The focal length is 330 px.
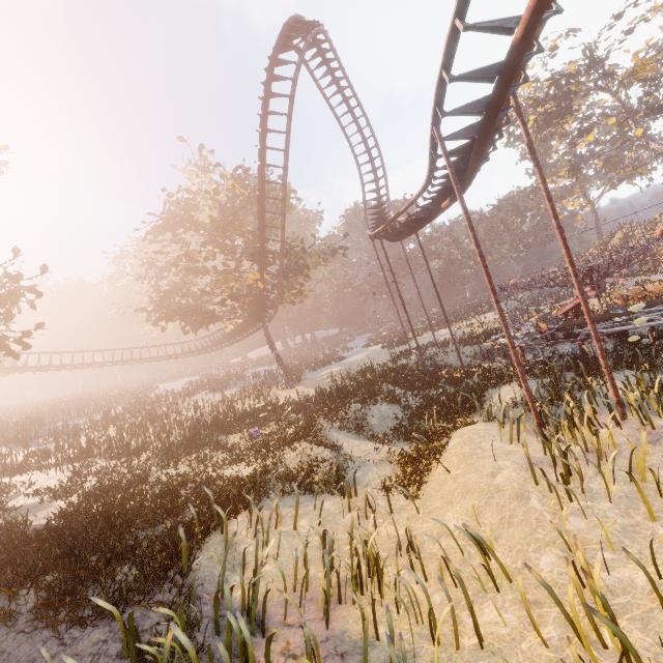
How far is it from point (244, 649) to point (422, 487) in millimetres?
6812

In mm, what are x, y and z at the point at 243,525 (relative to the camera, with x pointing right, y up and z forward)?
(-2259, -5013, 8555)

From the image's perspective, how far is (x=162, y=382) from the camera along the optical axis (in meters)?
51.8

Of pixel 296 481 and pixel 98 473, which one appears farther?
pixel 98 473

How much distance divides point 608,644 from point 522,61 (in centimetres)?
1044

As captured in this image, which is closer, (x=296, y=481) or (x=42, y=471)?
(x=296, y=481)

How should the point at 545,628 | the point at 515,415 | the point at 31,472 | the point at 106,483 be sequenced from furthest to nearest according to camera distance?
the point at 31,472
the point at 106,483
the point at 515,415
the point at 545,628

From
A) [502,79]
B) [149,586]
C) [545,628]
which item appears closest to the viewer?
[545,628]

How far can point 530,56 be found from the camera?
24.5 ft

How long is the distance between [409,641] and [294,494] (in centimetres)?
567

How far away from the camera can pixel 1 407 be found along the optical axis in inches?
1864

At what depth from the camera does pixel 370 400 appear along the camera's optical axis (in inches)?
639

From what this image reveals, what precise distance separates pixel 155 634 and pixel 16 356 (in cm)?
1498

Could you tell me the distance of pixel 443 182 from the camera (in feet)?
41.7

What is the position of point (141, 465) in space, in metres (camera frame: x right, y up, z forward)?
(-8.28, -5.84, 14.44)

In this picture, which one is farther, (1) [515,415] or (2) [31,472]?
(2) [31,472]

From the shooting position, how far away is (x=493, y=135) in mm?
9852

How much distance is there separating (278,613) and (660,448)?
8470mm

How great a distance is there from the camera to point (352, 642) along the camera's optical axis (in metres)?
4.95

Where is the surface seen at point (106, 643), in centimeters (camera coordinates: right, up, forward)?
(-361, -500, 530)

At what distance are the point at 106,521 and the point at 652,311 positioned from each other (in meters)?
23.6

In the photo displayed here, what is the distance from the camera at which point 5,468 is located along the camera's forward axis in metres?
16.6

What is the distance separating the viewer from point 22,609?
657 cm
